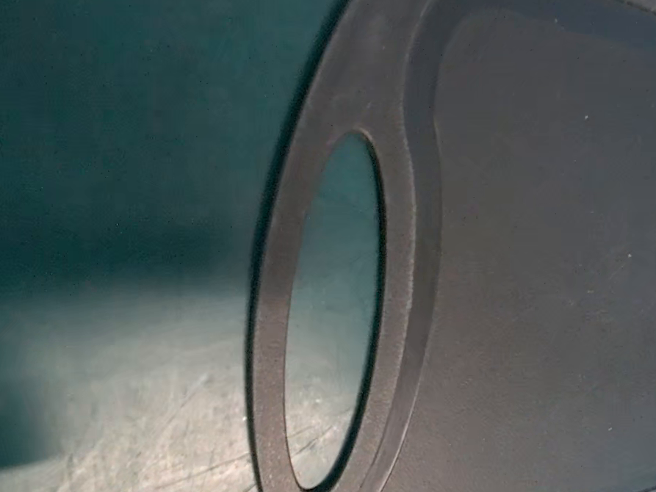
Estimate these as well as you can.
Work out how far pixel <425, 453> is from the camera's viewpoint. Answer in centimeters. Number only.
16.7

So how far away from us is pixel <145, 185> in this picture? Answer in centimeters. Number only.
10.6

How long would a straight line from pixel <87, 382> to pixel <349, 468> be? Answer in centimeters. Number only.
8.4

